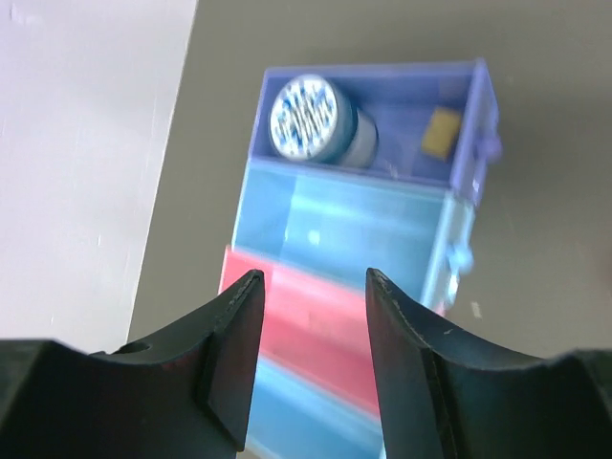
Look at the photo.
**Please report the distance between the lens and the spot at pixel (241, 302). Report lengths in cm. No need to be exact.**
11

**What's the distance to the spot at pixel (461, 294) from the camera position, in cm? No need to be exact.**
28

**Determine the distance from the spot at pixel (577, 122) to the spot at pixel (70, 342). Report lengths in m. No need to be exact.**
0.56

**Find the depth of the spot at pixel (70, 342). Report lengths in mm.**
453

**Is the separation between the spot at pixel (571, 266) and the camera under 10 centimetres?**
No

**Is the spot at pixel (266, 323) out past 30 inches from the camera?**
No

